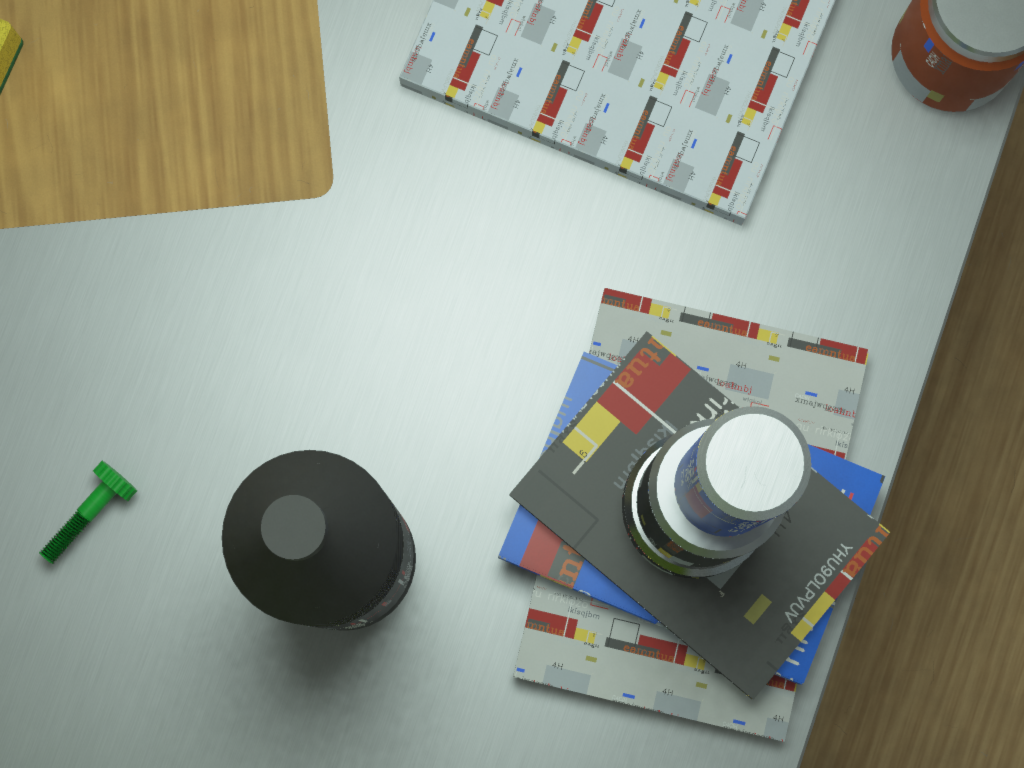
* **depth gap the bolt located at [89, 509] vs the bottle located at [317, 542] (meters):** 0.29
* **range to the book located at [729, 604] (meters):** 1.21
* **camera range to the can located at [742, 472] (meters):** 0.94
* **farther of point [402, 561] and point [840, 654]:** point [840, 654]
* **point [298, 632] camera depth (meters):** 1.26
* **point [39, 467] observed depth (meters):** 1.27
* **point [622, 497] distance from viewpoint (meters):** 1.21
